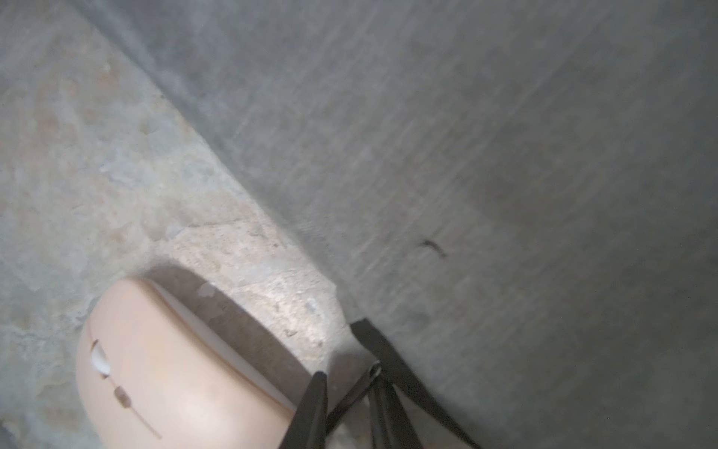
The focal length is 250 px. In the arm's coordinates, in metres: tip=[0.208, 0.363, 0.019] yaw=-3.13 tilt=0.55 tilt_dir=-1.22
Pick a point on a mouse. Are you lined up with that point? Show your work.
Mouse: at (174, 369)
Going straight down, the gripper lands at: (356, 368)
Gap right in the picture: about -0.058 m
Gap up in the picture: about 0.006 m
Picture right, in the arm's axes = (cos(yaw), sin(yaw)) = (cos(-3.13), sin(-3.13)) = (-1.000, -0.012)
Picture up, in the arm's axes = (-sin(yaw), cos(yaw)) = (0.012, -1.000)
Move = gap right * picture right + gap up * picture up = -0.058 * (-1.000, -0.012) + 0.006 * (0.012, -1.000) = (0.058, -0.005) m
Goal = tip + move = (0.208, 0.363) + (0.058, -0.005) = (0.266, 0.358) m
Distance to move = sqrt(0.058^2 + (-0.005)^2) = 0.058 m
Lined up (within 0.02 m)? 0.058 >= 0.02, so no
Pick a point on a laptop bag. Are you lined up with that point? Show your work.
Laptop bag: at (505, 155)
Going straight down, the gripper lands at: (356, 368)
Gap right in the picture: about 0.046 m
Gap up in the picture: about 0.068 m
Picture right, in the arm's axes = (cos(yaw), sin(yaw)) = (cos(-3.13), sin(-3.13)) = (-1.000, -0.012)
Picture up, in the arm's axes = (-sin(yaw), cos(yaw)) = (0.012, -1.000)
Move = gap right * picture right + gap up * picture up = 0.046 * (-1.000, -0.012) + 0.068 * (0.012, -1.000) = (-0.045, -0.069) m
Goal = tip + move = (0.208, 0.363) + (-0.045, -0.069) = (0.163, 0.294) m
Distance to move = sqrt((-0.045)^2 + (-0.069)^2) = 0.082 m
Lined up (within 0.02 m)? 0.082 >= 0.02, so no
